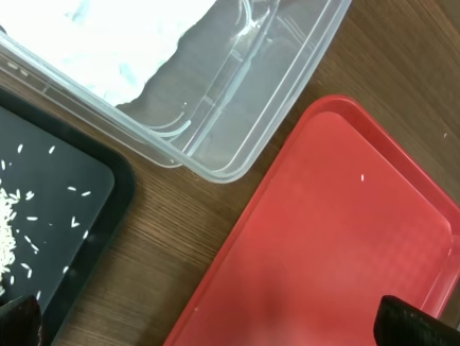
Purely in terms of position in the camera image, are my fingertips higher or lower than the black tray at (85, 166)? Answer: lower
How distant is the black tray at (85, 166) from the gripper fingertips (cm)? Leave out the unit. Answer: 19.6
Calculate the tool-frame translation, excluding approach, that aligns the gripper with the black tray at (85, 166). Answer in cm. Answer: 9.5 to the left, then 2.4 down
